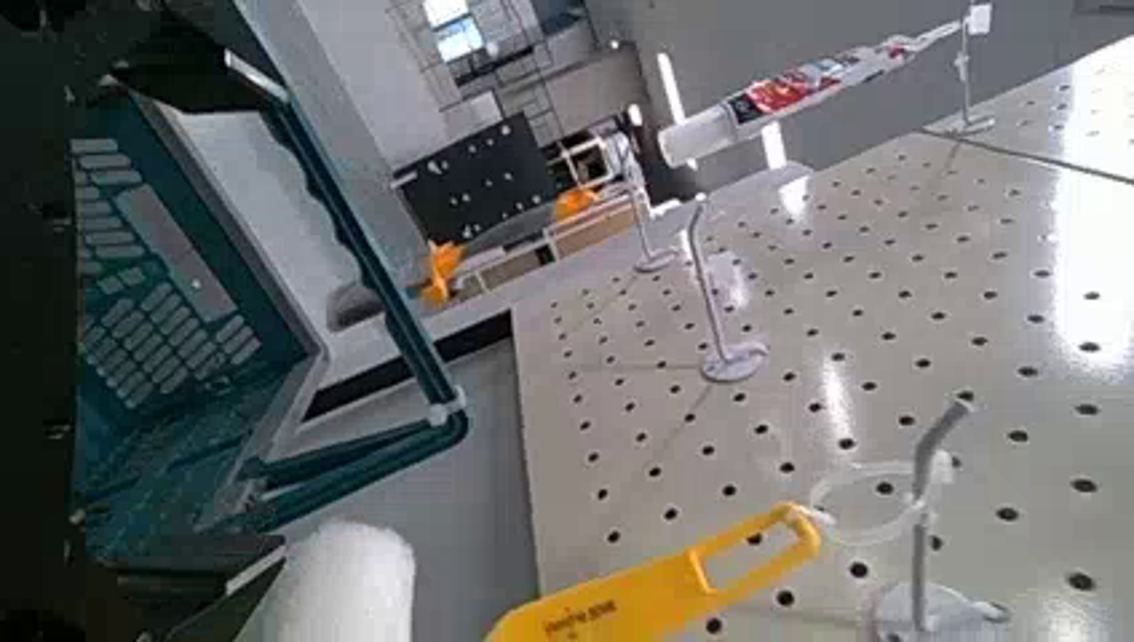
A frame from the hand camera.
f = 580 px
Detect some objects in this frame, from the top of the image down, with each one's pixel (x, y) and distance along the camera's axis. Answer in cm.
1. toothpaste tube: [739, 119], 42.7 cm
2. white cylindrical object: [712, 129], 43.2 cm
3. black perforated board: [493, 175], 446.8 cm
4. yellow plastic tool: [573, 201], 46.4 cm
5. yellow plastic tool: [442, 263], 46.4 cm
6. teal plastic basket: [193, 354], 37.5 cm
7. white cylindrical object: [346, 581], 16.6 cm
8. yellow plastic tool: [659, 597], 14.8 cm

